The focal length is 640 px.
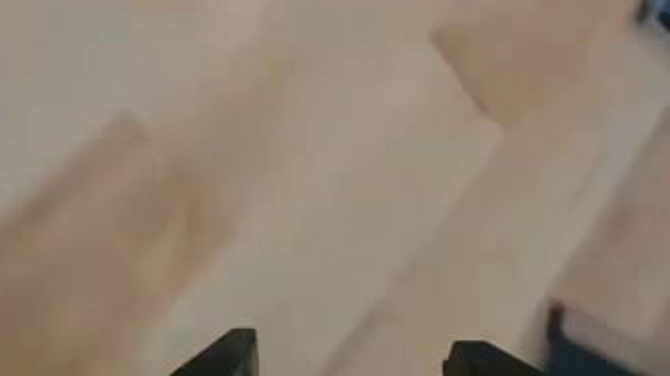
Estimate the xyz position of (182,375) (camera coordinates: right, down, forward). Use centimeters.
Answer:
(-2.0, 2.5, 8.2)

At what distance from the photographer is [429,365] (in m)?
0.21

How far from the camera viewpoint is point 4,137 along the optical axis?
17.7 cm

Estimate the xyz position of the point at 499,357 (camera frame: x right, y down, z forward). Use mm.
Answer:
(24, 25, 94)

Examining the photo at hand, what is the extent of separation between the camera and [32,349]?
167 millimetres

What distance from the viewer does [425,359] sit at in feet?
0.70

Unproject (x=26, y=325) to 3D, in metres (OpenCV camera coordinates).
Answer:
(-0.085, 0.038, 0.168)

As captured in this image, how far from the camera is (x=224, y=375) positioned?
0.08 meters

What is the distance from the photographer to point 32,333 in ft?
0.55

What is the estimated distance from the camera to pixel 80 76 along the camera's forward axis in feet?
0.62

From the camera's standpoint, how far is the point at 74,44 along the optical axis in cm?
19.1

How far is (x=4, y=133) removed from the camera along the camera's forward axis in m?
0.18

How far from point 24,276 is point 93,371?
33 millimetres
